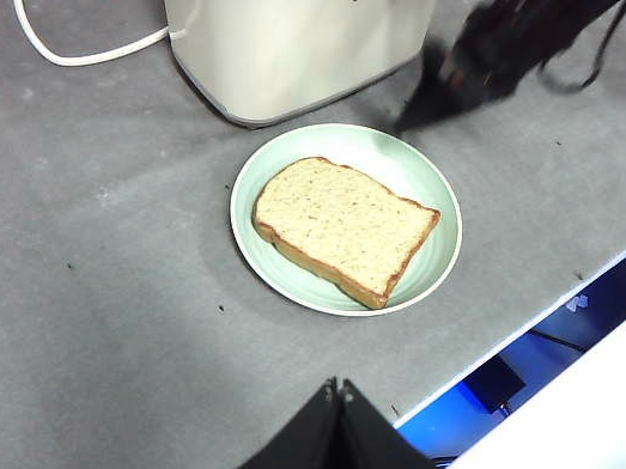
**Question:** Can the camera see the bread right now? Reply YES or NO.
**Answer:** YES

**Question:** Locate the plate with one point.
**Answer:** x=425, y=193

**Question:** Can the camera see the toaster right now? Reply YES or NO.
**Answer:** YES

